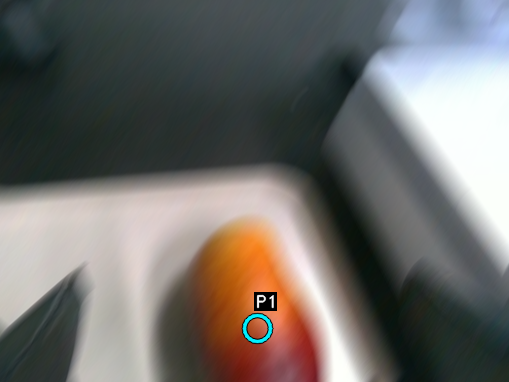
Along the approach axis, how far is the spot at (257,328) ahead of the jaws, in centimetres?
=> Roughly 4.8 cm ahead of the tips.
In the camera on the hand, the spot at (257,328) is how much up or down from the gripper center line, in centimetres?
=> Target offset 6.6 cm down.
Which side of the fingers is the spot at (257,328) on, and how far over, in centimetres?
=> Just about 1.3 cm right.
